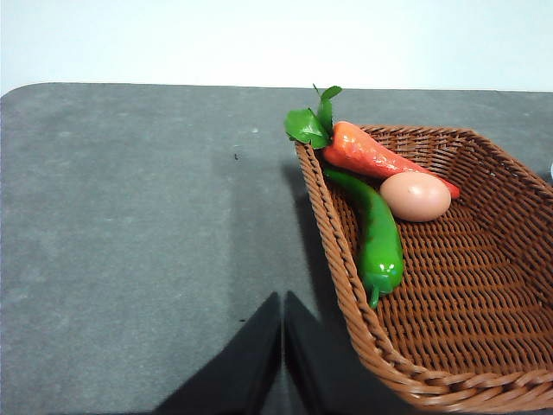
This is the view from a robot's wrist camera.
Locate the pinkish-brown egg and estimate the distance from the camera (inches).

[416, 197], 13.0 in

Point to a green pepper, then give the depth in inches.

[377, 233], 11.2 in

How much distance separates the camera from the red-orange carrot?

14.2 in

